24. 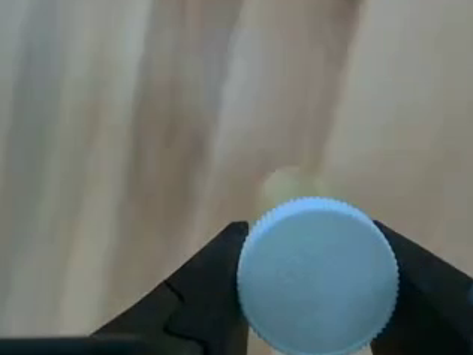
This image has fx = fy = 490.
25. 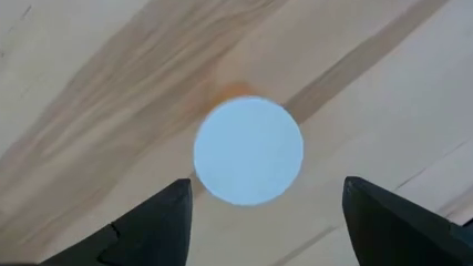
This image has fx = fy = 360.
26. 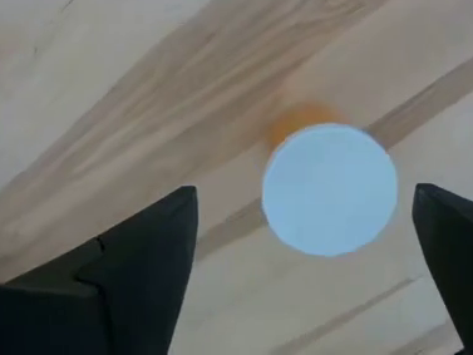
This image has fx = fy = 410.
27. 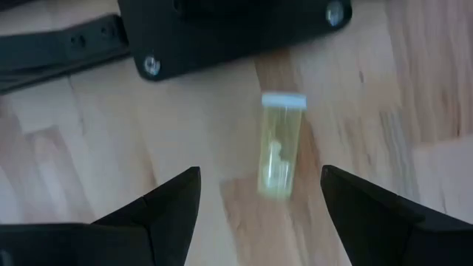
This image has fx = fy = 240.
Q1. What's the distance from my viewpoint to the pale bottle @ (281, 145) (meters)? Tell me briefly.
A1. From the viewpoint of this photo, the pale bottle @ (281, 145) is 0.164 m away.

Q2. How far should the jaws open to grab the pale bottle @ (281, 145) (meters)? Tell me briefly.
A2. Width-wise, the pale bottle @ (281, 145) comes in at 0.026 m.

